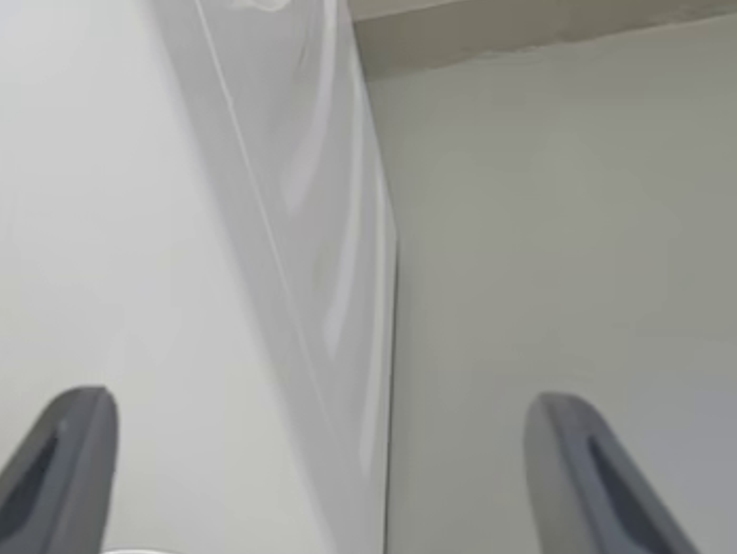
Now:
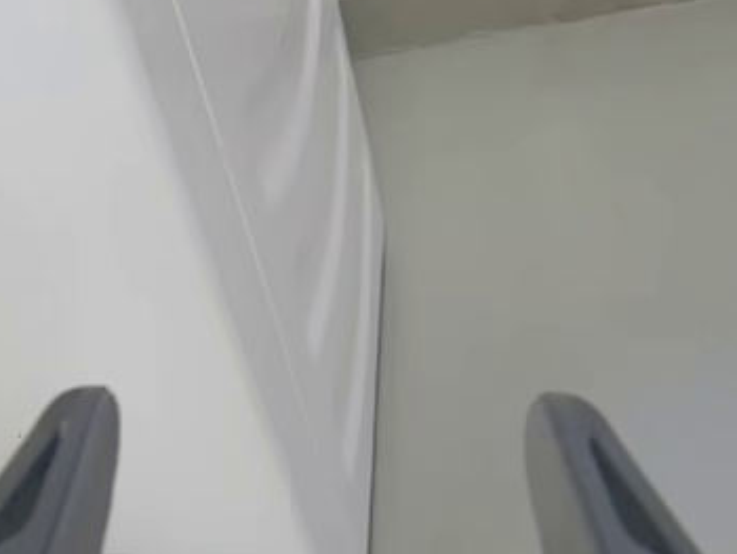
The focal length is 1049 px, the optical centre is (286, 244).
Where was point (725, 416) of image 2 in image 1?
[730, 420]
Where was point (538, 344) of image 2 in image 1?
[548, 352]
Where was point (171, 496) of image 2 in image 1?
[197, 491]
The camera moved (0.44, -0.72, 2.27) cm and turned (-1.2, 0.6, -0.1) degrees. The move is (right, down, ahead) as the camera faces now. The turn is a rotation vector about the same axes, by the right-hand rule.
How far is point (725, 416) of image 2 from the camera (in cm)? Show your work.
In image 1: (730, 420)
Lens distortion: small
With the camera's turn undone = (730, 420) rotated by (1.2, -0.6, 0.1) degrees = (715, 398)
Parallax in y = 398 - 416 = -18 px
Pixels from centre = 398 - 244 = 154 px
Depth = (focal length * move down - pixels from centre * move ahead) / parallax = (1049 * (-0.72) - 154 * 2.27) / (-18) = (-755.28 - 349.58) / (-18) = -1104.86 / (-18) = 61.4 cm
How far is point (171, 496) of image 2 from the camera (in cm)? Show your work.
In image 1: (197, 491)
Lens distortion: small
With the camera's turn undone = (197, 491) rotated by (1.2, -0.6, 0.1) degrees = (186, 468)
Parallax in y = 468 - 496 = -28 px
Pixels from centre = 468 - 244 = 224 px
Depth = (focal length * move down - pixels from centre * move ahead) / parallax = (1049 * (-0.72) - 224 * 2.27) / (-28) = (-755.28 - 508.48) / (-28) = -1263.76 / (-28) = 45.1 cm
